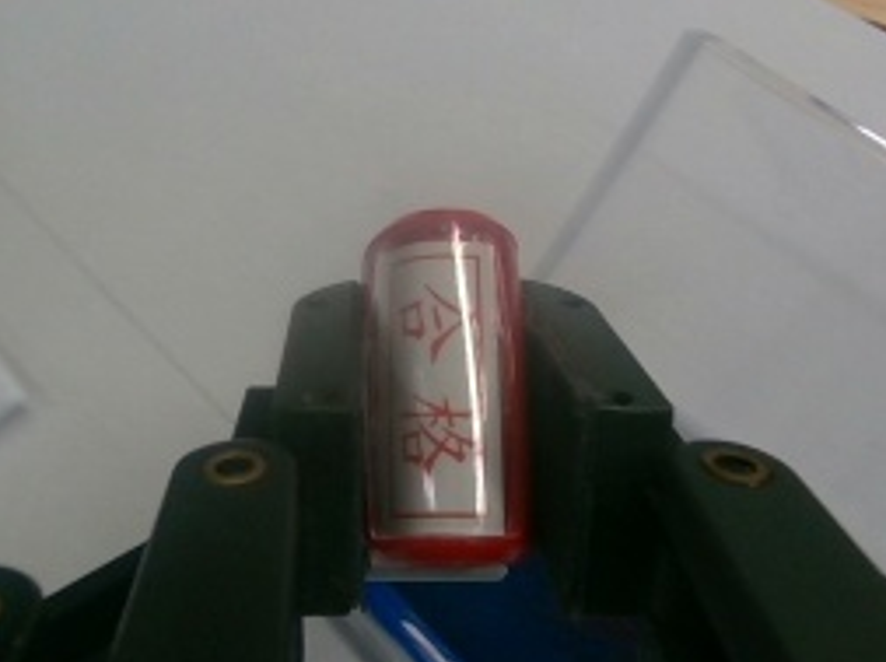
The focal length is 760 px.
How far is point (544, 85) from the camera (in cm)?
27.7
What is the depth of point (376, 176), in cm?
24.9
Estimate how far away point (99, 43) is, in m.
0.276
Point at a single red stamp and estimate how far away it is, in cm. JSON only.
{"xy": [443, 394], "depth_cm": 9.1}
